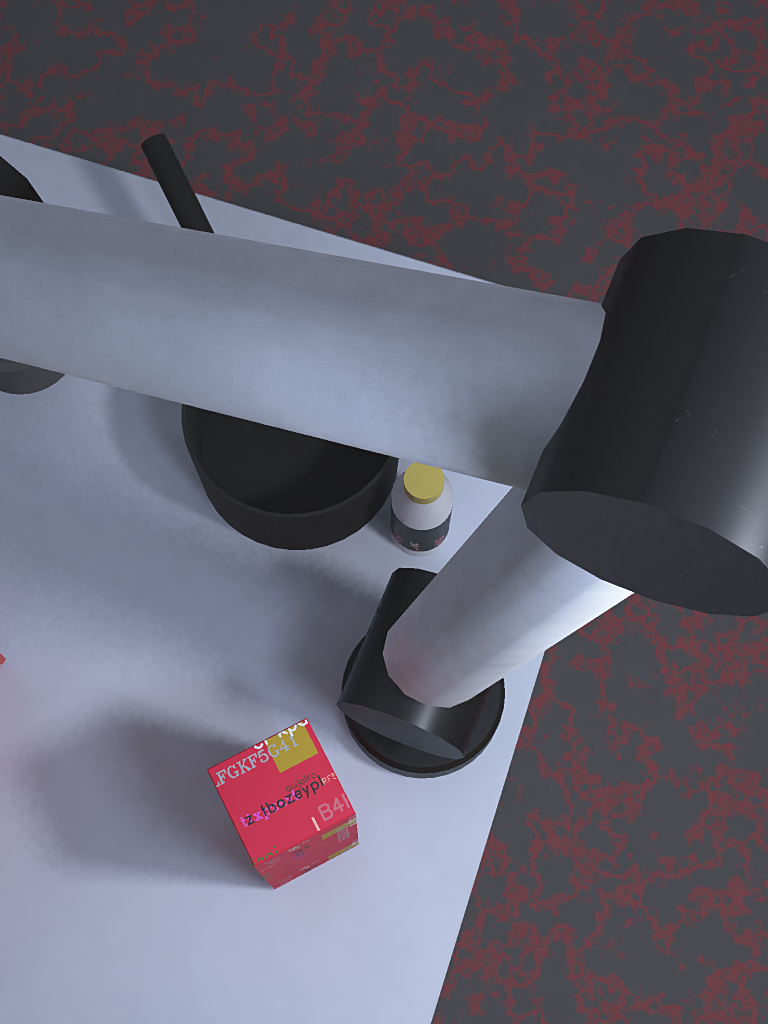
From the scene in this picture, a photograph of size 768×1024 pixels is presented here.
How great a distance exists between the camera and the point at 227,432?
126.5 cm

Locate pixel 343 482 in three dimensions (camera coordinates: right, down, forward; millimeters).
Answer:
(-33, -24, 1252)

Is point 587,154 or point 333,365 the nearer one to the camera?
point 333,365

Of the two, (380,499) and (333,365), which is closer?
(333,365)

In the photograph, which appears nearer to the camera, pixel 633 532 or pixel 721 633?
pixel 633 532

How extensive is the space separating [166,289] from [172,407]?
66.1 centimetres

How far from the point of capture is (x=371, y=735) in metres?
1.158

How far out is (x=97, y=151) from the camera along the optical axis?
217.6cm

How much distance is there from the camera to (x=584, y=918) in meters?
1.859

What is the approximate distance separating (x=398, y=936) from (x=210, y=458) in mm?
407

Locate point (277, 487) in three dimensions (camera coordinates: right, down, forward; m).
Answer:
(-0.087, -0.020, 1.250)

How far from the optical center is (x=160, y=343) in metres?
0.623

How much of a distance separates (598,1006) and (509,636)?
3.929 feet

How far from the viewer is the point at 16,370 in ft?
4.045

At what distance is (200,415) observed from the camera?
1.236 m

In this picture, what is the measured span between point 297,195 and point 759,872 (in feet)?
3.590

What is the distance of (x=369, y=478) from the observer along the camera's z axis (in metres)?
1.253

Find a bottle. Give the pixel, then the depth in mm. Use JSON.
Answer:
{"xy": [421, 510], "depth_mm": 1143}
